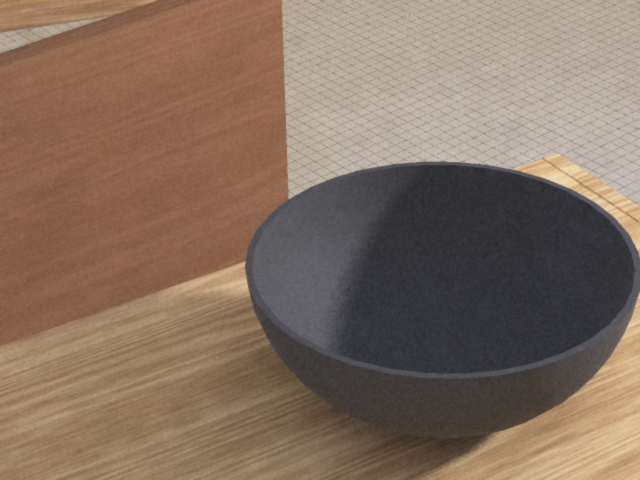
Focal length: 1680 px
### Give me the range from the camera to the bowl near (442, 294).
A. 0.75 m
B. 1.33 m
C. 4.16 m
D. 2.35 m
A

### Which of these is closer to the viewer: the spot at pixel (369, 148) or the spot at pixel (148, 286)?
A. the spot at pixel (148, 286)
B. the spot at pixel (369, 148)
A

### What's the distance from my viewpoint to the spot at pixel (375, 288)?
A. 0.49 m
B. 0.75 m
C. 0.21 m
D. 0.32 m
B

### What is the depth value of the spot at pixel (524, 43)?
A. 2.87 m
B. 5.11 m
A

### In terms of distance to the camera, which is greater: the spot at pixel (265, 340) or the spot at pixel (350, 31)?
A. the spot at pixel (265, 340)
B. the spot at pixel (350, 31)
B

### What's the camera's distance to the spot at pixel (350, 100)?
A. 2.70 m
B. 1.69 m
A

